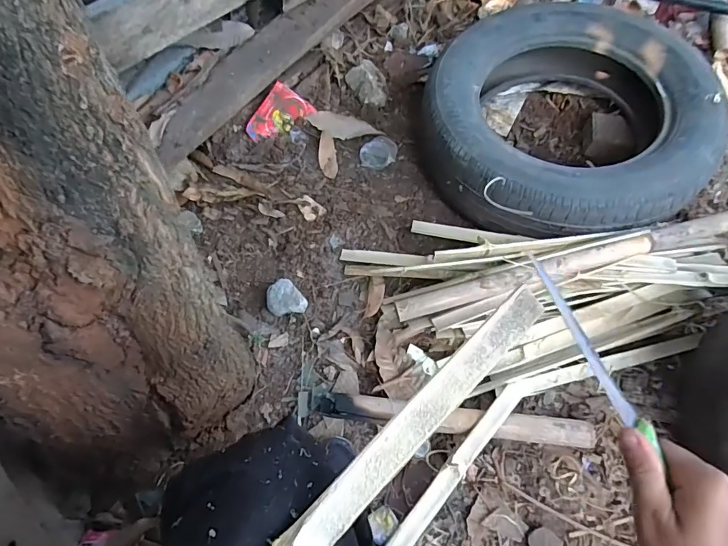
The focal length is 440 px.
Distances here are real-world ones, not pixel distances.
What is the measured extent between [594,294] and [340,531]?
2.395ft

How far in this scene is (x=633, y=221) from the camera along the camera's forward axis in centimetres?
83.5

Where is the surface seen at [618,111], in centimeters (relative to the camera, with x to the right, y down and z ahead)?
(64.5, -41.0, 112.7)

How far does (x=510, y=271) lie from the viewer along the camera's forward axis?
0.807 metres

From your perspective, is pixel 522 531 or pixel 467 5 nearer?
pixel 522 531

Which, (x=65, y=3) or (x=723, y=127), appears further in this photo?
(x=723, y=127)

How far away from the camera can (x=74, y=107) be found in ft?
1.158

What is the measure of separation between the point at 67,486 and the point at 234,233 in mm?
555

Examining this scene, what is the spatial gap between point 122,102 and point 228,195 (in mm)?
604

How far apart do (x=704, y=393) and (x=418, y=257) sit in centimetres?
52.7

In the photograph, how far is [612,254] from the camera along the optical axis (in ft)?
2.681

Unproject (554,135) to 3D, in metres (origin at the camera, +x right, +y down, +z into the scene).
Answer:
(0.492, -0.356, 1.147)

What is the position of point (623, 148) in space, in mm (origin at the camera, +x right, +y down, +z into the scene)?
(617, -296, 1058)

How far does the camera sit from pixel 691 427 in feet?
2.295

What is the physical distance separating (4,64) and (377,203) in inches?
30.61

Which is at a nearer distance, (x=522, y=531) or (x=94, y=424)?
(x=94, y=424)

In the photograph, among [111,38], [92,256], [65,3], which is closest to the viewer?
[65,3]

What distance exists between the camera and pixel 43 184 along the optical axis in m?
0.373

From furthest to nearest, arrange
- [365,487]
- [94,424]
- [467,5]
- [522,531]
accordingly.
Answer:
[467,5] → [522,531] → [94,424] → [365,487]

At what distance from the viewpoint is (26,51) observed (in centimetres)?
31.4

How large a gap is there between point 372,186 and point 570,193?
1.442ft

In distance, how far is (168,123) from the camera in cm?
97.8

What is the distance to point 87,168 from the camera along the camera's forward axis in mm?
379
